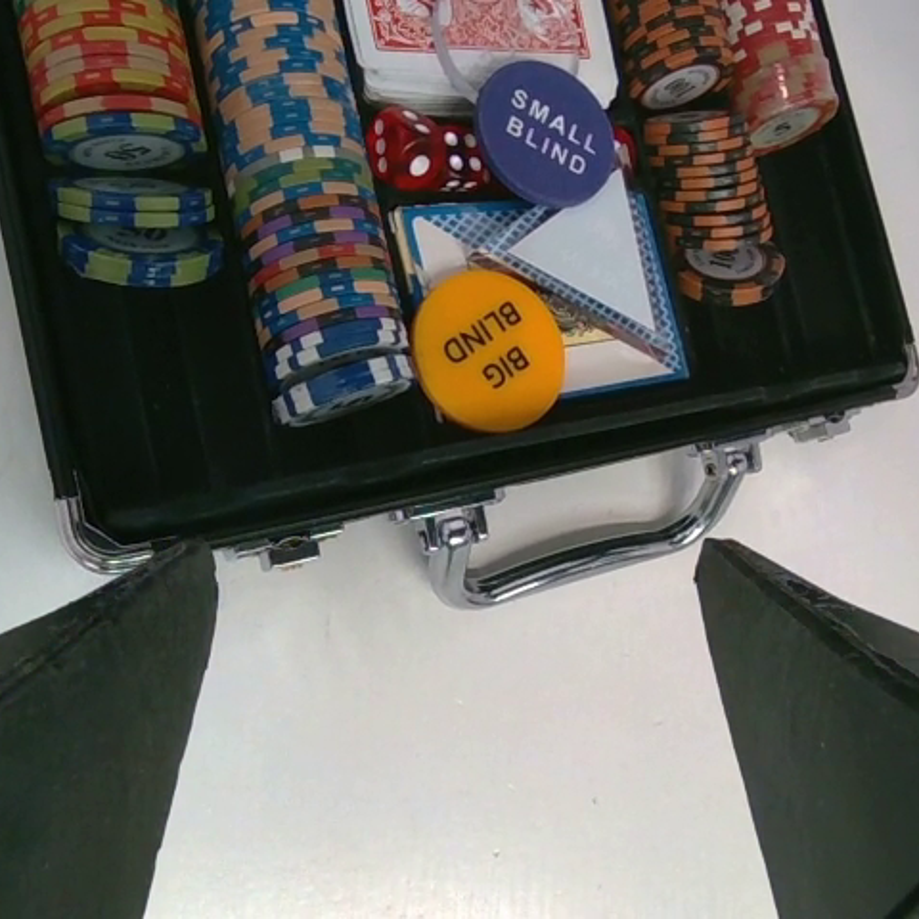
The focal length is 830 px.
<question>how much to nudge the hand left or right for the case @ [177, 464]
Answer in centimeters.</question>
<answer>Left 7.6 cm.</answer>
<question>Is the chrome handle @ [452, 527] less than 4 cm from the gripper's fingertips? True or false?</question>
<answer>False.</answer>
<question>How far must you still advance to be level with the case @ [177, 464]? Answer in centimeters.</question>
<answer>5.9 cm.</answer>
